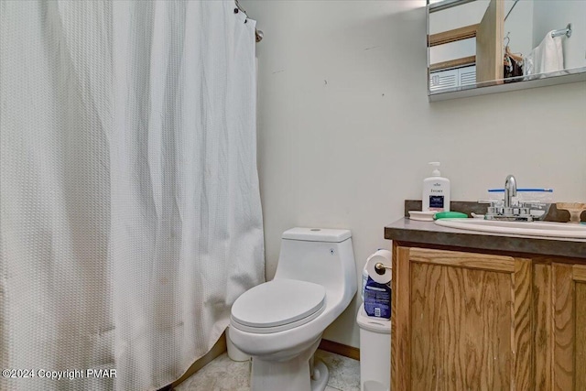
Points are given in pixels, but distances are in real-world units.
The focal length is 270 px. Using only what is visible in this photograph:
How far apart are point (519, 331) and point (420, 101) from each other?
959 mm

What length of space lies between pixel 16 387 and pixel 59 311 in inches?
7.2

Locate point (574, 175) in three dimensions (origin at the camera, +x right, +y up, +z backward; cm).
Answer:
(104, 7, -100)

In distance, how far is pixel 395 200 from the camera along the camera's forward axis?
4.29 ft

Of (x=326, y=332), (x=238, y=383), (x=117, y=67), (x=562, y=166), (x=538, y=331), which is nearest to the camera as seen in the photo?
(x=538, y=331)

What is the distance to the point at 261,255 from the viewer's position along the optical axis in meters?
1.60

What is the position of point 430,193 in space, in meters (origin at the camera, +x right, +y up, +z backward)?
(0.59, 0.01, -1.17)

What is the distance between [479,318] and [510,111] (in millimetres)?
849

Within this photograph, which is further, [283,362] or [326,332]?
[326,332]

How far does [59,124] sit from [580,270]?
1392 millimetres

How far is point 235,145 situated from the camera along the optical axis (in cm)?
141

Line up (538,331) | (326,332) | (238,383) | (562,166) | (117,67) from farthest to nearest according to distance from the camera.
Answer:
(326,332)
(238,383)
(562,166)
(117,67)
(538,331)

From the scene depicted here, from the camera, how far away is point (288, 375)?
106 cm

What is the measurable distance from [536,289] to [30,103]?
139cm

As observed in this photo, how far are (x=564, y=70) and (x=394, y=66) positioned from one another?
0.61 metres

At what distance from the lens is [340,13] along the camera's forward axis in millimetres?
1441

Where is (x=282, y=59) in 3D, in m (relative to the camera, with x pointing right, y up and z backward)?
(-0.06, 0.81, -1.62)

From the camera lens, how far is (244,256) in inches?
57.7

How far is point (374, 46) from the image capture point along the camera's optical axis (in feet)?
4.42

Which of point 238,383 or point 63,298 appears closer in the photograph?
point 63,298

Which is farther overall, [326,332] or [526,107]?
[326,332]

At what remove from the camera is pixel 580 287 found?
0.64 m

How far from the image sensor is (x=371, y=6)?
53.4 inches
